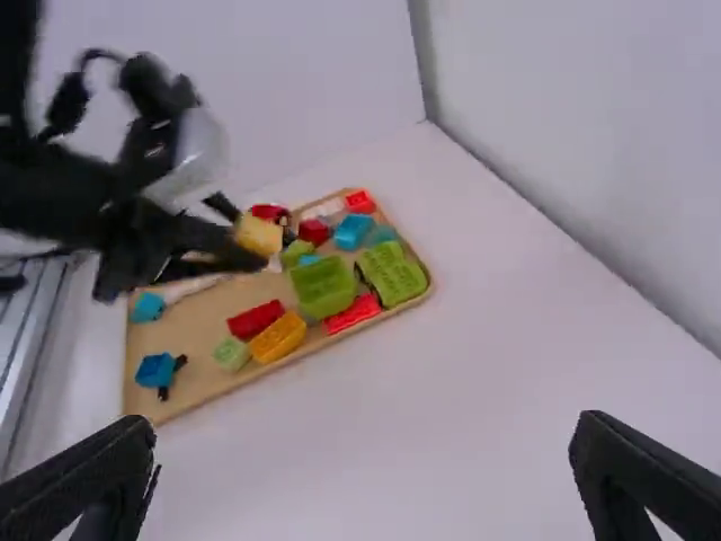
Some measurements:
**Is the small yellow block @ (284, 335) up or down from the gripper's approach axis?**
It's down.

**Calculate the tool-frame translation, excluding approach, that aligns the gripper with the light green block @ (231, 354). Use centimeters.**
It's 14.4 centimeters left and 21.4 centimeters down.

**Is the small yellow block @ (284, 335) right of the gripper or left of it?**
Left, I think.

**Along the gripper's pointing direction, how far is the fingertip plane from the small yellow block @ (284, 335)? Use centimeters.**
It's 34.0 centimeters.

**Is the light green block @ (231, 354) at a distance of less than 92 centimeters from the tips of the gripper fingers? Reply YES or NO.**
YES.

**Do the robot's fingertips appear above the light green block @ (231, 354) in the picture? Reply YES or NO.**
NO.

